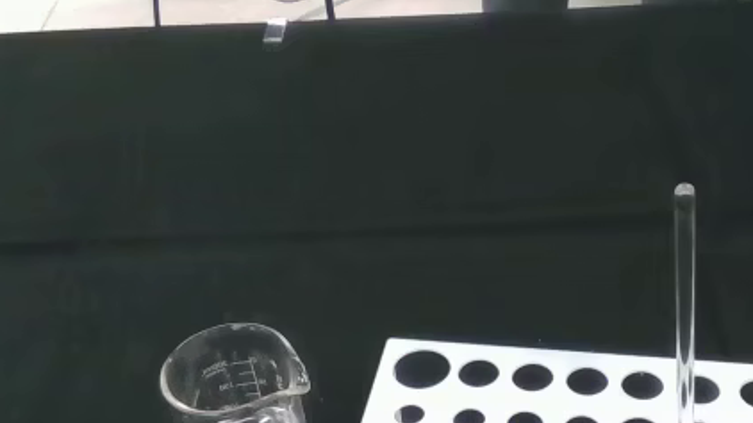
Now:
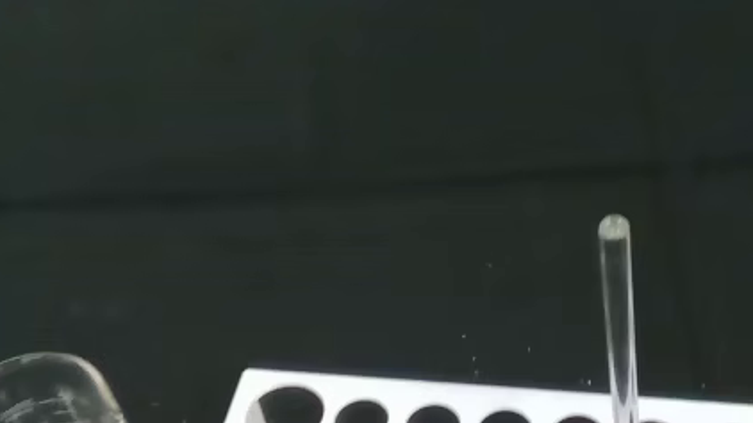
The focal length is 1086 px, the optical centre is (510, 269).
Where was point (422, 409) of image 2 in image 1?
[523, 366]
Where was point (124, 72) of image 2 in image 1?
[254, 142]
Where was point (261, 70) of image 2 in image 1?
[365, 142]
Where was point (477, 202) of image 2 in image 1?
[545, 242]
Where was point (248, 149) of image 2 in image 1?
[359, 201]
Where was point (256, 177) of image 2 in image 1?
[366, 222]
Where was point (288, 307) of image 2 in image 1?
[398, 318]
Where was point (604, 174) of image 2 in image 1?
[647, 222]
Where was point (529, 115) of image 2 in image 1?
[585, 177]
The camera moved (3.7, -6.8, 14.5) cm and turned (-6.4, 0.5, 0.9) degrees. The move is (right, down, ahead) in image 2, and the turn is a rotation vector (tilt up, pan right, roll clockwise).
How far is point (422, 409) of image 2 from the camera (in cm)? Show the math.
Match in image 1: (523, 366)
Lens distortion: small
With the camera's turn undone = (523, 366) rotated by (6.4, -0.5, -0.9) degrees = (514, 244)
Parallax in y = 244 − 409 = -165 px
Pixels from centre = 244 − 269 = -25 px
Depth = (focal length × move down − pixels from centre × move ahead) ÷ parallax = (1086 × (-6.8) − (-25) × 14.5) ÷ (-165) = (-7384.8 − (-362.5)) ÷ (-165) = -7022.3 ÷ (-165) = 42.6 cm
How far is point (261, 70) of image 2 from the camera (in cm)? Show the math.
Match in image 1: (365, 142)
Lens distortion: small
With the camera's turn undone = (365, 142) rotated by (6.4, -0.5, -0.9) degrees = (349, 19)
Parallax in x = 349 − 261 = 88 px
Pixels from centre = 349 − 510 = -161 px
Depth = (focal length × move right − pixels from centre × move ahead) ÷ parallax = (1086 × 3.7 − (-161) × 14.5) ÷ 88 = (4018.2 − (-2334.5)) ÷ 88 = 6352.7 ÷ 88 = 72.2 cm
